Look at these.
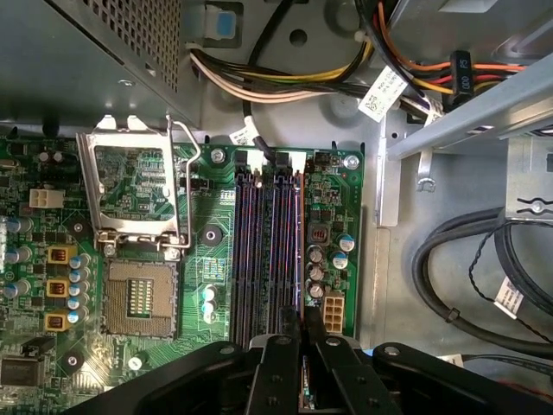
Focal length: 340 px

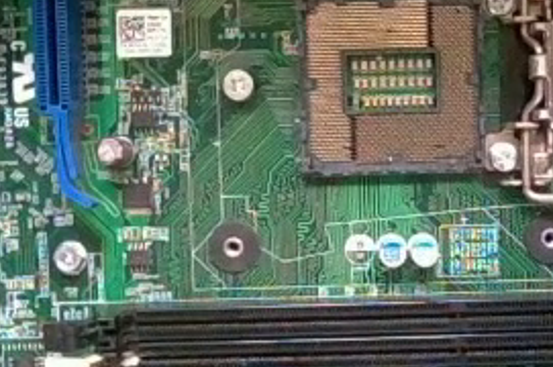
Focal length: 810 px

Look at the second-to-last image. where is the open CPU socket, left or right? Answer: left
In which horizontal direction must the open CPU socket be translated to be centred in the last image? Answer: left
